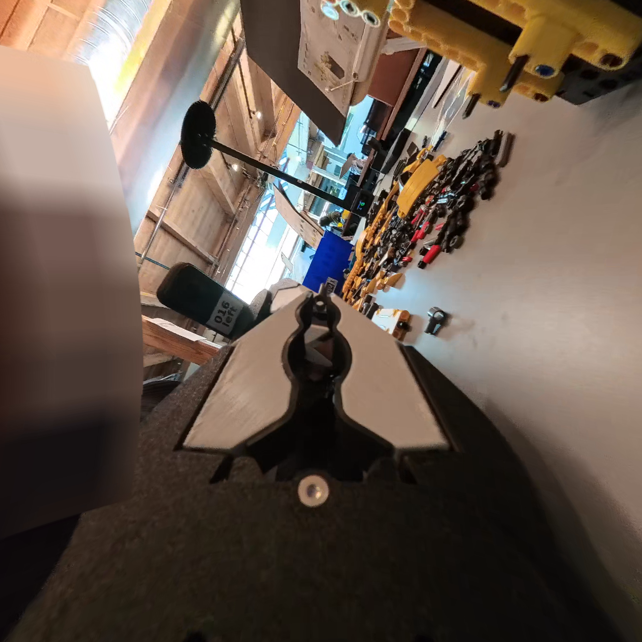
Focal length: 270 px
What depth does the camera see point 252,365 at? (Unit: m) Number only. 0.087
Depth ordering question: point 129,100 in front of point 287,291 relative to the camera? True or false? false
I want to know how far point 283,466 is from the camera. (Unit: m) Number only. 0.236
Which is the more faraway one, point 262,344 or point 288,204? point 288,204
